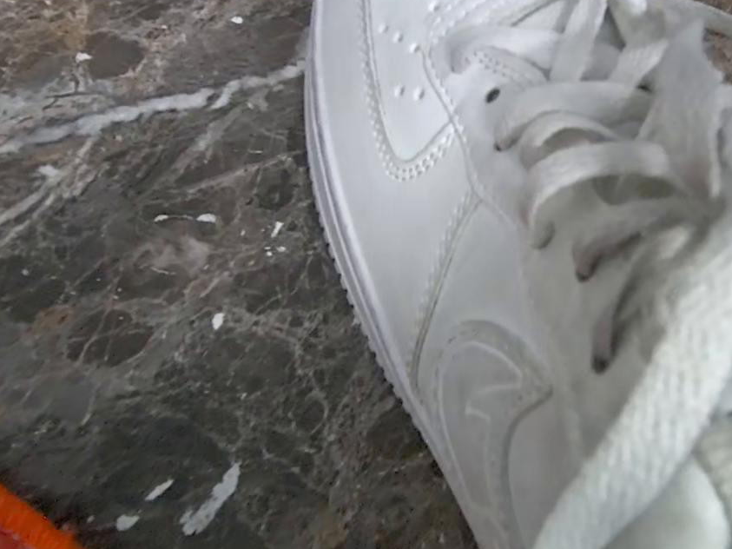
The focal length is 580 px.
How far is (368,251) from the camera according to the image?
0.15 meters

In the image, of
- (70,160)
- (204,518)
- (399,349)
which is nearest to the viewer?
(399,349)

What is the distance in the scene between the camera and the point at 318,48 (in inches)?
6.70

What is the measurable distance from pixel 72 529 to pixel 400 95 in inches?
4.93

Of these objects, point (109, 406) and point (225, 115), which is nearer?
point (109, 406)

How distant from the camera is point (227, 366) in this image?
18.1cm

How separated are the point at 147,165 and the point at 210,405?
2.79 inches

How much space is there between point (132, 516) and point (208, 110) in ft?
0.36

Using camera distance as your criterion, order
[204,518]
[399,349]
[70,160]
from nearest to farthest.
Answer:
[399,349]
[204,518]
[70,160]

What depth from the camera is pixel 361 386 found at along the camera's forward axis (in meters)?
0.18

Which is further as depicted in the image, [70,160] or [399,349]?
[70,160]

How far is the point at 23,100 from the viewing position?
206 mm

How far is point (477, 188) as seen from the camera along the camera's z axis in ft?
0.39

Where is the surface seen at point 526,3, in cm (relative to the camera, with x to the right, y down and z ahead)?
(3.7, -6.0, 13.0)

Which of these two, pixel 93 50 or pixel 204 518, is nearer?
pixel 204 518

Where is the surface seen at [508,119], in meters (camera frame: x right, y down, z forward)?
(0.028, -0.029, 0.110)

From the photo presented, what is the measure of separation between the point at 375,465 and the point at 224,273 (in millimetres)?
68

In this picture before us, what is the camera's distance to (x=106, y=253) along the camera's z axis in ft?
0.63

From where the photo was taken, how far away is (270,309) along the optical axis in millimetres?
185

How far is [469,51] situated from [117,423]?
129 mm

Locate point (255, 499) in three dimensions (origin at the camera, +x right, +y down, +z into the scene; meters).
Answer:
(-0.026, 0.054, 0.172)

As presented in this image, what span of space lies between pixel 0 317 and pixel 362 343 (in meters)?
0.09

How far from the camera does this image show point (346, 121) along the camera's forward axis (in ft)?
0.52
